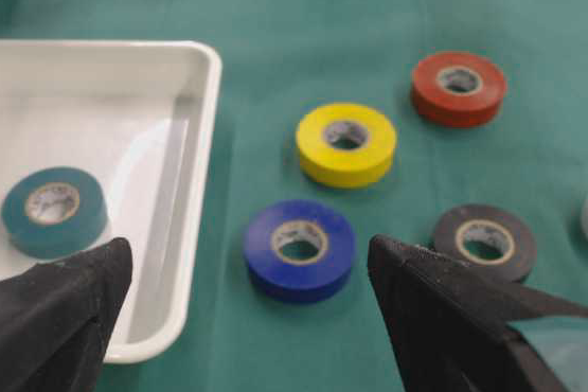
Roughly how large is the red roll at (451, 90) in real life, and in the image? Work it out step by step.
True size: about 7.4 cm
Edge pixels: (412, 90), (505, 90)
Apparent size = 505 - 412 = 93 px
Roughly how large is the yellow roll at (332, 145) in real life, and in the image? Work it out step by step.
True size: about 7.2 cm
Edge pixels: (298, 145), (394, 145)
Apparent size = 394 - 298 = 96 px
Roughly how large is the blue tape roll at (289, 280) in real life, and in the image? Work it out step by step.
True size: about 7.3 cm
Edge pixels: (244, 251), (355, 251)
Apparent size = 355 - 244 = 111 px
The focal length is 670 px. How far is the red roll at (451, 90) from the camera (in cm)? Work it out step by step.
Depth = focal length * true size / apparent size = 670 * 7.4 / 93 = 53.3 cm
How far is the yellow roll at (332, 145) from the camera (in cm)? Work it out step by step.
Depth = focal length * true size / apparent size = 670 * 7.2 / 96 = 50.2 cm
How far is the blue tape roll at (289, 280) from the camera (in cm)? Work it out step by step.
Depth = focal length * true size / apparent size = 670 * 7.3 / 111 = 44.1 cm
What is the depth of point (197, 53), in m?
0.547
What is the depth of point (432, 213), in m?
0.484
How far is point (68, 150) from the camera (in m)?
0.539
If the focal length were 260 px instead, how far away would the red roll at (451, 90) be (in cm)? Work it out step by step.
Depth = focal length * true size / apparent size = 260 * 7.4 / 93 = 20.7 cm
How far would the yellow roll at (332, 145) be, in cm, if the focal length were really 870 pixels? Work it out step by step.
Depth = focal length * true size / apparent size = 870 * 7.2 / 96 = 65.2 cm
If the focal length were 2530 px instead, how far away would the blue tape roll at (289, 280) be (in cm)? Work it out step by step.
Depth = focal length * true size / apparent size = 2530 * 7.3 / 111 = 166.4 cm
